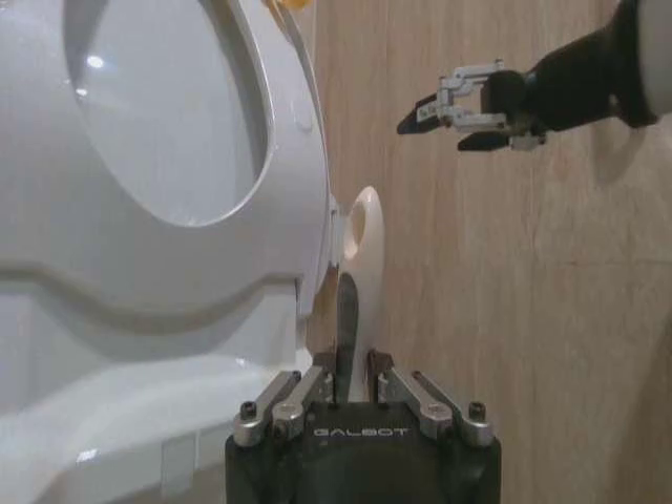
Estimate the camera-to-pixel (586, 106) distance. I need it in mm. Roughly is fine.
271 mm

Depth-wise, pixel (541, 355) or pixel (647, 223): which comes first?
pixel (647, 223)

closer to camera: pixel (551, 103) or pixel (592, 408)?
pixel (551, 103)

